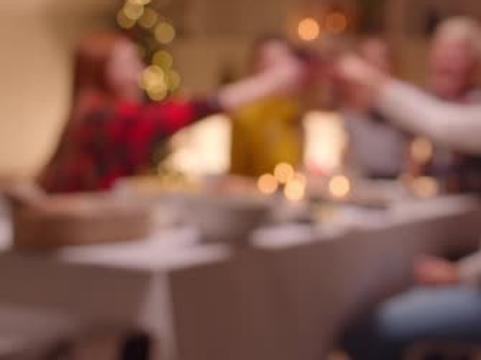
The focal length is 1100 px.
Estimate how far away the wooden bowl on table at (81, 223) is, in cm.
210.9
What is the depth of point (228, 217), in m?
2.162
